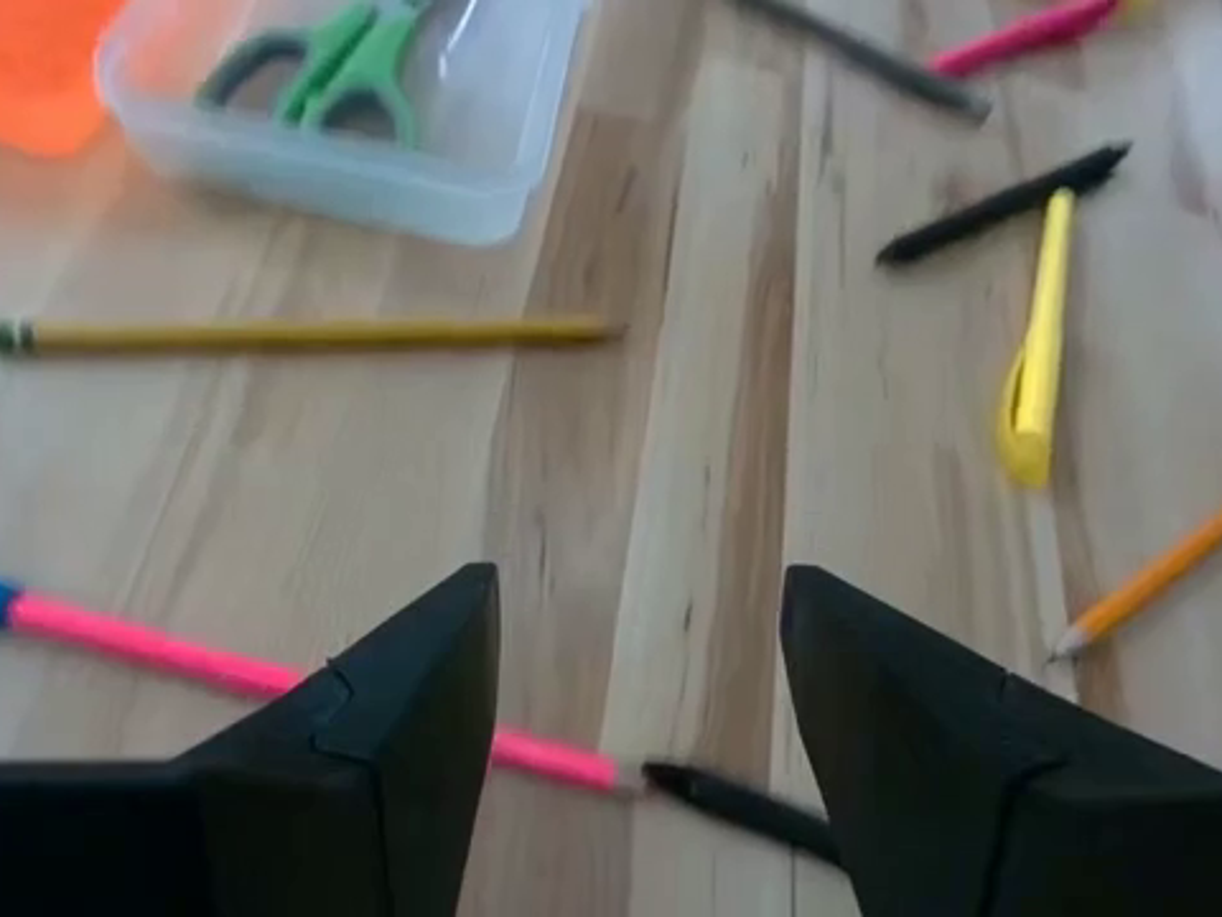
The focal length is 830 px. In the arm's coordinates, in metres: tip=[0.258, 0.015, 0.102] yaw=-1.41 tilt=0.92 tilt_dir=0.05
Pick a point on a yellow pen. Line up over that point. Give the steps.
Yellow pen: at (1032, 345)
Spot straight below the gripper: (563, 774)
Gap right in the picture ≈ 0.158 m
Gap up in the picture ≈ 0.142 m
Picture right, in the arm's axes = (cos(yaw), sin(yaw)) = (cos(-1.41), sin(-1.41)) = (0.160, -0.987)
Picture up, in the arm's axes = (-sin(yaw), cos(yaw)) = (0.987, 0.160)
Move = gap right × picture right + gap up × picture up = 0.158 × (0.160, -0.987) + 0.142 × (0.987, 0.160) = (0.165, -0.133) m
New position = tip + move = (0.258, 0.015) + (0.165, -0.133) = (0.423, -0.118) m
Length of the move = √(0.165² + (-0.133)²) = 0.212 m
Lined up before moving (within 0.02 m)? 0.212 ≥ 0.02, so no
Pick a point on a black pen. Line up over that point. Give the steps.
Black pen: at (1001, 207)
Spot straight below the gripper: (563, 774)
Gap right in the picture ≈ 0.164 m
Gap up in the picture ≈ 0.206 m
Picture right, in the arm's axes = (cos(yaw), sin(yaw)) = (cos(-1.41), sin(-1.41)) = (0.160, -0.987)
Picture up, in the arm's axes = (-sin(yaw), cos(yaw)) = (0.987, 0.160)
Move = gap right × picture right + gap up × picture up = 0.164 × (0.160, -0.987) + 0.206 × (0.987, 0.160) = (0.230, -0.129) m
New position = tip + move = (0.258, 0.015) + (0.230, -0.129) = (0.488, -0.114) m
Length of the move = √(0.230² + (-0.129)²) = 0.264 m
Lined up before moving (within 0.02 m)? 0.264 ≥ 0.02, so no
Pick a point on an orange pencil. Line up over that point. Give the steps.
Orange pencil: at (1210, 531)
Spot straight below the gripper: (563, 774)
Gap right in the picture ≈ 0.204 m
Gap up in the picture ≈ 0.077 m
Picture right, in the arm's axes = (cos(yaw), sin(yaw)) = (cos(-1.41), sin(-1.41)) = (0.160, -0.987)
Picture up, in the arm's axes = (-sin(yaw), cos(yaw)) = (0.987, 0.160)
Move = gap right × picture right + gap up × picture up = 0.204 × (0.160, -0.987) + 0.077 × (0.987, 0.160) = (0.109, -0.189) m
New position = tip + move = (0.258, 0.015) + (0.109, -0.189) = (0.367, -0.174) m
Length of the move = √(0.109² + (-0.189)²) = 0.218 m
Lined up before moving (within 0.02 m)? 0.218 ≥ 0.02, so no
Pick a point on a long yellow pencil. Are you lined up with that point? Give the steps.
Long yellow pencil: at (281, 332)
Spot straight below the gripper: (563, 774)
Gap right in the picture ≈ -0.085 m
Gap up in the picture ≈ 0.118 m
Picture right, in the arm's axes = (cos(yaw), sin(yaw)) = (cos(-1.41), sin(-1.41)) = (0.160, -0.987)
Picture up, in the arm's axes = (-sin(yaw), cos(yaw)) = (0.987, 0.160)
Move = gap right × picture right + gap up × picture up = -0.085 × (0.160, -0.987) + 0.118 × (0.987, 0.160) = (0.103, 0.103) m
New position = tip + move = (0.258, 0.015) + (0.103, 0.103) = (0.361, 0.118) m
Length of the move = √(0.103² + 0.103²) = 0.146 m
Lined up (within 0.02 m)? 0.146 ≥ 0.02, so no
